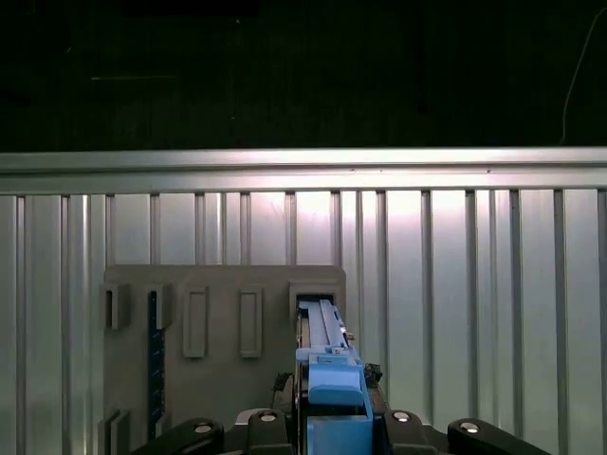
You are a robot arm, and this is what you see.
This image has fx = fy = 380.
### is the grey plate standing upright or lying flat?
it looks like it's lying flat on the ridged metal surface.

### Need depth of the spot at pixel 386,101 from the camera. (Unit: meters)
1.104

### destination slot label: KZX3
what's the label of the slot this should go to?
it should go to slot KZX3.

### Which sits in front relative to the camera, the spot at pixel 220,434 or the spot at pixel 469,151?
spot at pixel 220,434

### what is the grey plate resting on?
the grey plate is on a ridged silver metal surface.

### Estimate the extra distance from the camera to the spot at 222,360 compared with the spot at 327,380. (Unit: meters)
0.187

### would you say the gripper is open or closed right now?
closed on something blue

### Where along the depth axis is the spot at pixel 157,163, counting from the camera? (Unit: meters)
0.327

